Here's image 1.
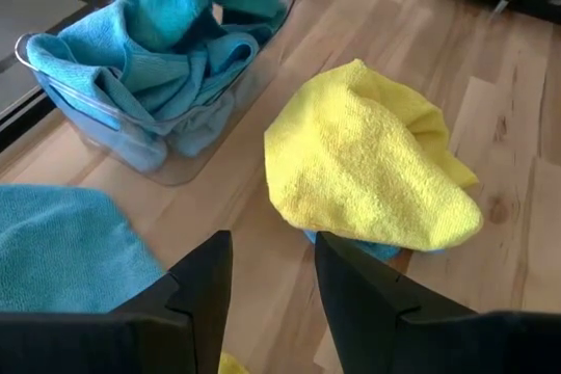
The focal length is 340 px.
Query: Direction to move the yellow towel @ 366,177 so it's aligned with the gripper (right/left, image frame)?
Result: left
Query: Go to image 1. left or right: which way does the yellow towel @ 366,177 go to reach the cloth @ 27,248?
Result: left
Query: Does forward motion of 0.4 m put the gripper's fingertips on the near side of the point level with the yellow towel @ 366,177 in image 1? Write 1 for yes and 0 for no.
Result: 0
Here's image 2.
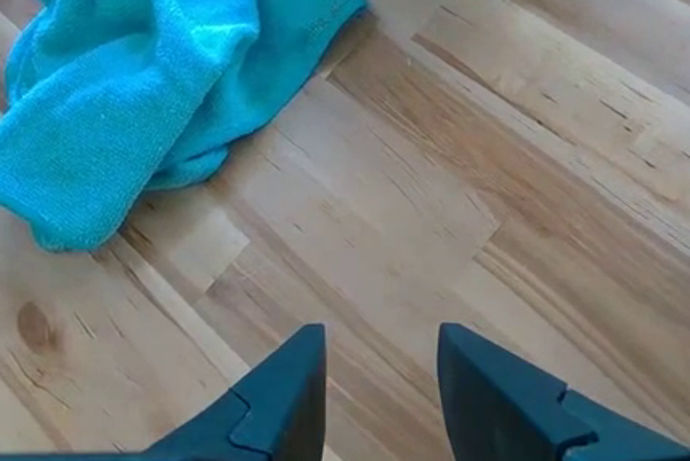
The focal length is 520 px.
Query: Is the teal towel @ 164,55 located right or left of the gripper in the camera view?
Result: left
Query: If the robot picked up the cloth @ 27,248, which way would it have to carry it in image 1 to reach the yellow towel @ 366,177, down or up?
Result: up
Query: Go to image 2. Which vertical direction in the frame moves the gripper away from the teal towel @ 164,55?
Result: down
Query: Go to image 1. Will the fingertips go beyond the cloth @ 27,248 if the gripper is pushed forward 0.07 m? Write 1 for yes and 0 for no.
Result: 0
